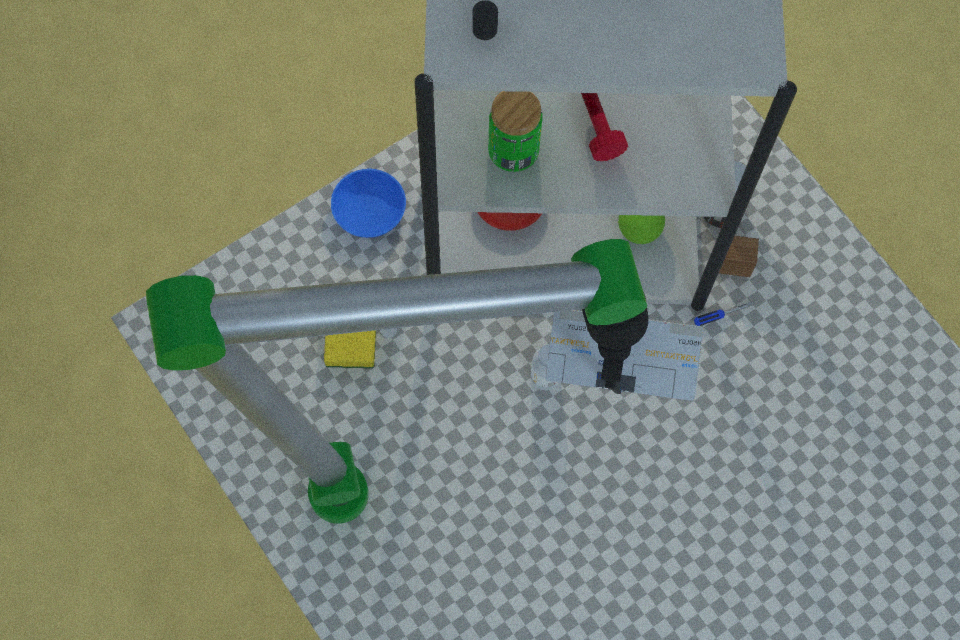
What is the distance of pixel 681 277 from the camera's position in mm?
2199

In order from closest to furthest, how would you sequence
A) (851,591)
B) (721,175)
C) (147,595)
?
(721,175) → (851,591) → (147,595)

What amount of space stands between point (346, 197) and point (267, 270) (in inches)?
6.51

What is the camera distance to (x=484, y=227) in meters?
2.224

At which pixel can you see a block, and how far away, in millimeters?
(741, 257), 2166 millimeters

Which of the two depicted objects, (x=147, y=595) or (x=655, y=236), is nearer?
(x=655, y=236)

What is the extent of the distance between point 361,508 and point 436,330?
0.295m

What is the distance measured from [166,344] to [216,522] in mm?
1601

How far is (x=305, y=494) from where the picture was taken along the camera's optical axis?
6.879 feet

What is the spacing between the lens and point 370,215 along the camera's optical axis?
2.244m

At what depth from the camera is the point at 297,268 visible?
2217mm

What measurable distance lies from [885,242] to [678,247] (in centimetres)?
104.4

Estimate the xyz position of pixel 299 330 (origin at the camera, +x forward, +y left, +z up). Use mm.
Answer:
(1394, 171, -10)

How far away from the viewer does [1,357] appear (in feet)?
9.813

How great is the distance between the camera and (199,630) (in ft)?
9.202

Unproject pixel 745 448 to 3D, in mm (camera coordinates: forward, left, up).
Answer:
(2127, -384, -186)

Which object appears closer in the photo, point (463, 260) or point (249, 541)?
point (463, 260)

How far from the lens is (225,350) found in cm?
136.5

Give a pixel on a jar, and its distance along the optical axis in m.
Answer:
[514,130], 1.798 m
